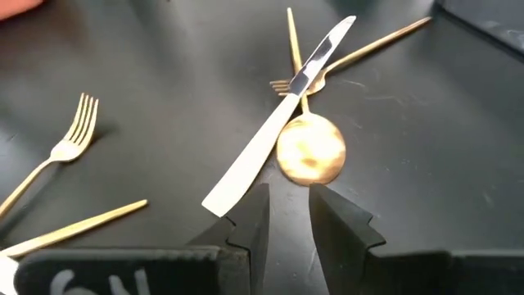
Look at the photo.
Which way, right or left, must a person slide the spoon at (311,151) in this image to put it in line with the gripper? left
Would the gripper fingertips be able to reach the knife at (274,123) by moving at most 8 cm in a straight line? no
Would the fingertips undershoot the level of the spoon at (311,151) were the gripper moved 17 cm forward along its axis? no
